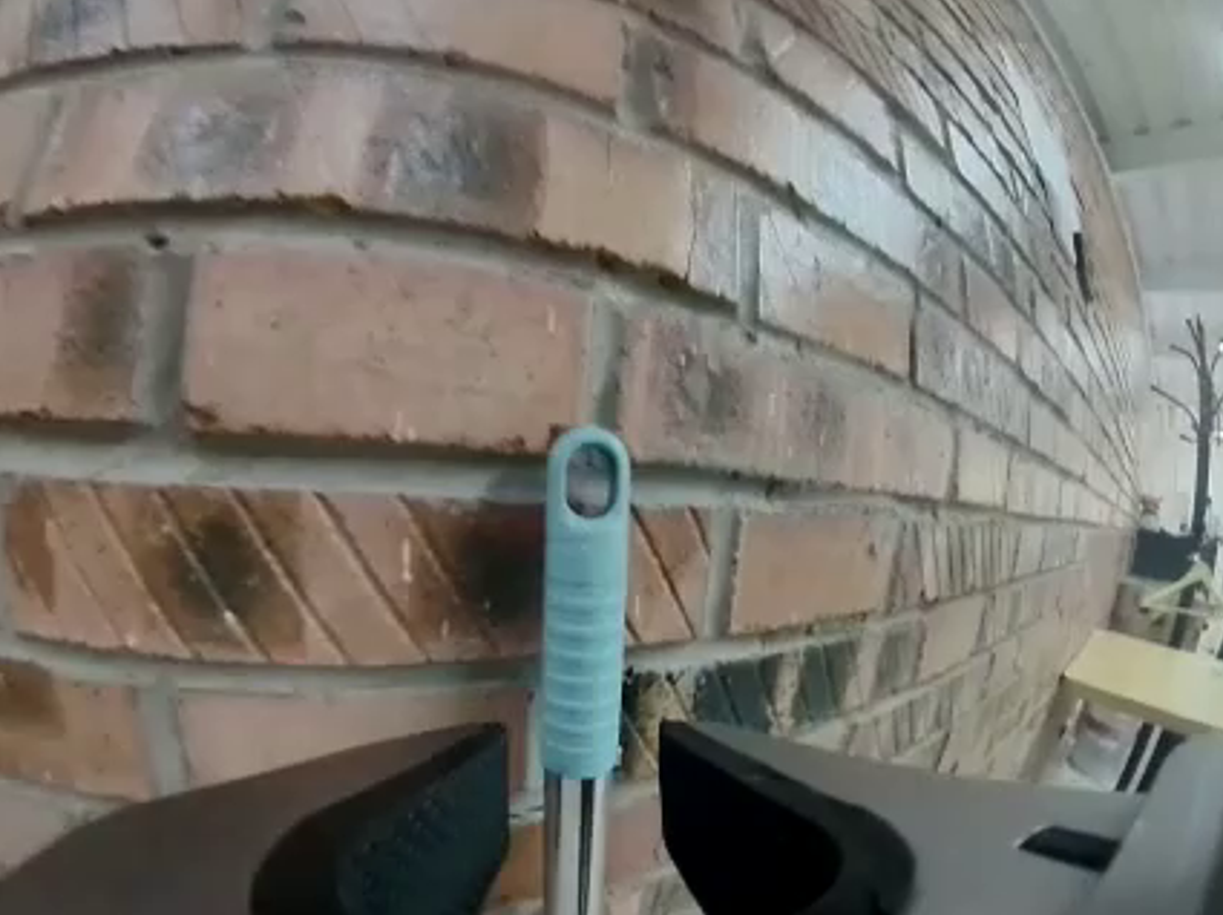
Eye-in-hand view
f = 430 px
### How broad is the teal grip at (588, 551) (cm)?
2 cm

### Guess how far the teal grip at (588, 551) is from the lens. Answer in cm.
12 cm

